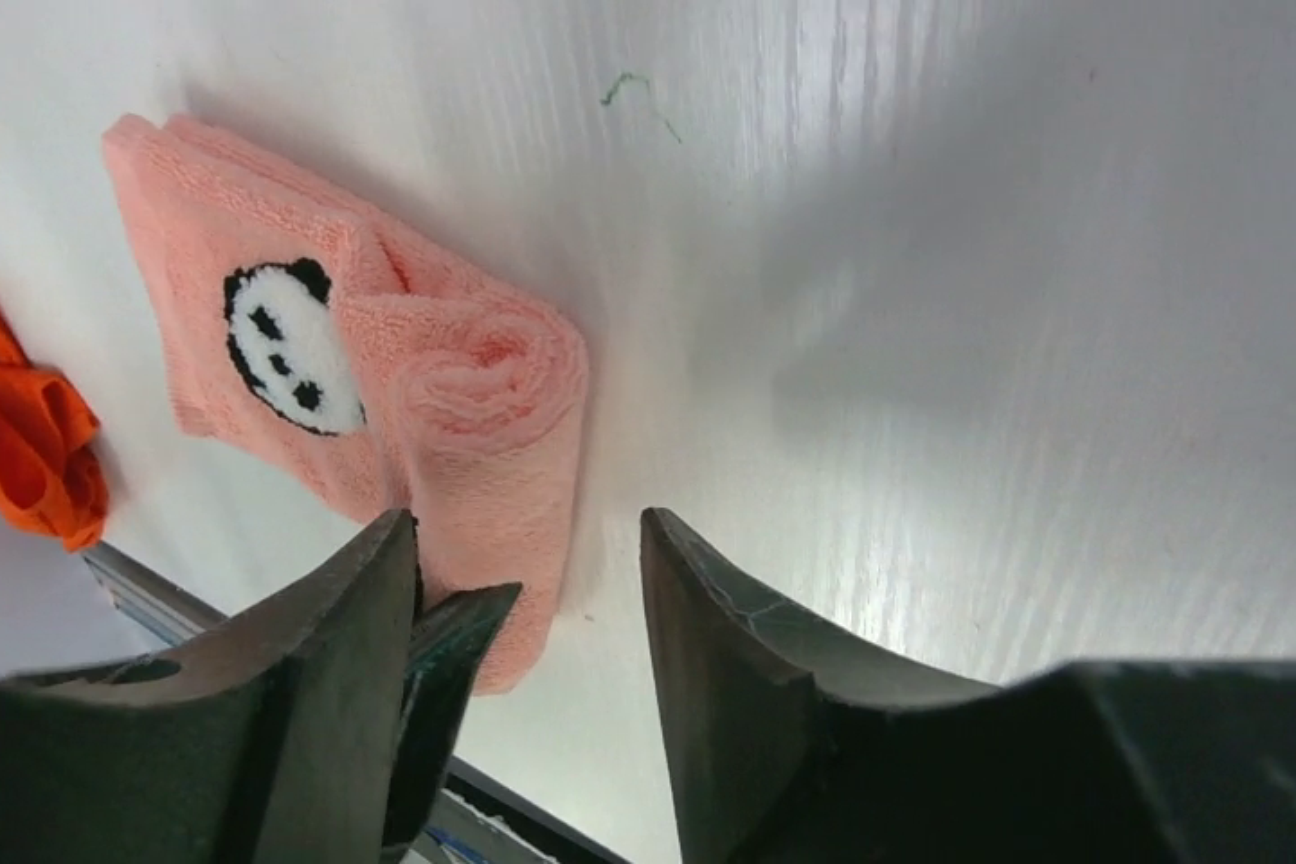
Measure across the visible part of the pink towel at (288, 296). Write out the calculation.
True size ≈ 17.0 cm
Endpoints: (107, 134), (568, 547)
Apparent size = √((568 - 107)² + (547 - 134)²) = 619 px
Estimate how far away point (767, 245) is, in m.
0.142
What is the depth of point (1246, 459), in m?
0.113
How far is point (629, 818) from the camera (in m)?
0.305
